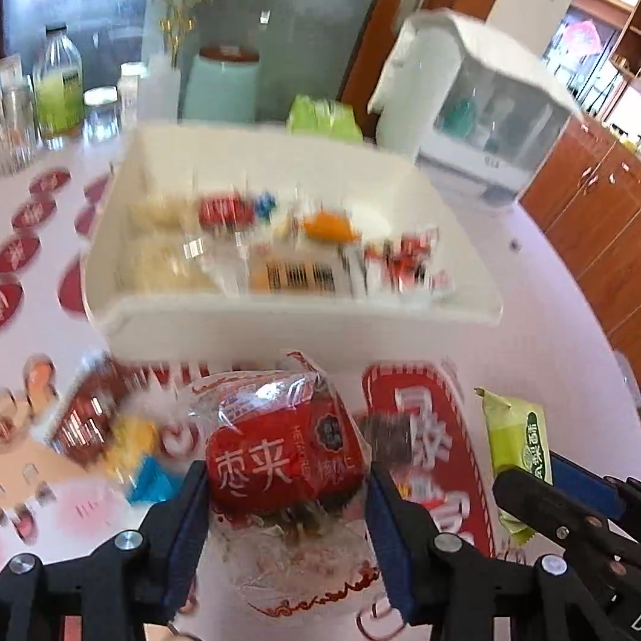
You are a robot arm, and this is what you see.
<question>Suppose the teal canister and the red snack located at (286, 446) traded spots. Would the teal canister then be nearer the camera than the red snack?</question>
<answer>yes</answer>
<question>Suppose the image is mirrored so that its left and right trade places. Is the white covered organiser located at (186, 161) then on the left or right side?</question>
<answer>right</answer>
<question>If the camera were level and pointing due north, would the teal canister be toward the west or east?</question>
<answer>west</answer>
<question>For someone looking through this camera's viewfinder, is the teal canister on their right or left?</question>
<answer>left</answer>
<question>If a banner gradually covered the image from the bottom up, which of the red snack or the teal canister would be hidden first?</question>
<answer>the red snack</answer>
